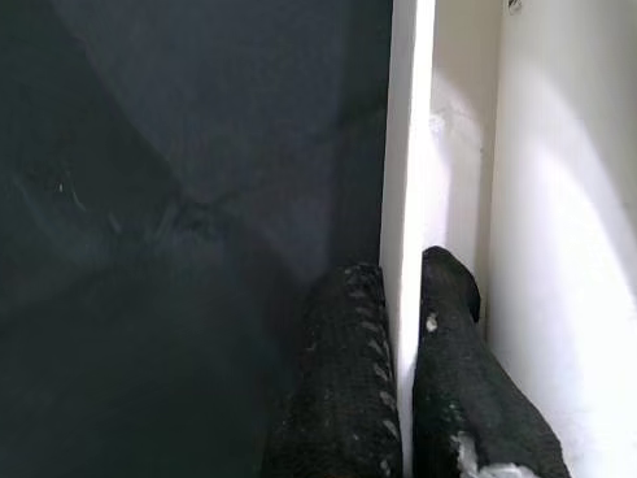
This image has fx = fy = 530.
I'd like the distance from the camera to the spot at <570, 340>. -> 84 millimeters
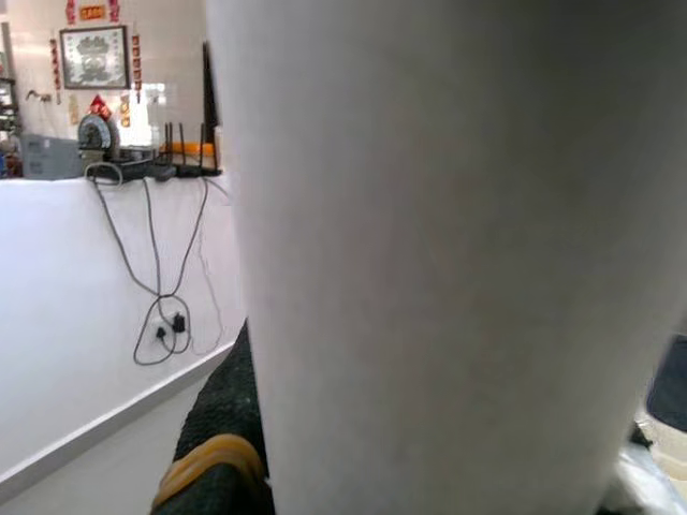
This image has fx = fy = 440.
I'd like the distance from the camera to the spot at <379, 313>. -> 52 millimeters
